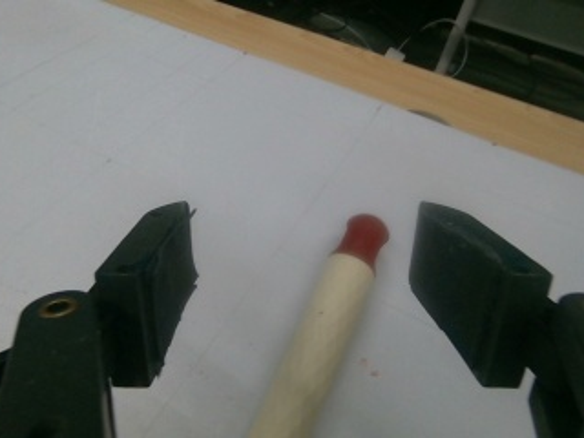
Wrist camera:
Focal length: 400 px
Can you tell if the point at (544, 154) is more than 20 cm away from the camera?
yes
How far off is the point at (544, 35) from whoever took this picture in centimetres?
130.6 cm
Estimate the real-world distance between the point at (544, 154) and the point at (448, 409). (Unit: centimetres)
21.9 cm
What's the camera's distance to the point at (448, 409) in centimetres?
16.4 cm
What's the z-distance of the point at (376, 351) from the camera in centimetres?
17.7 cm
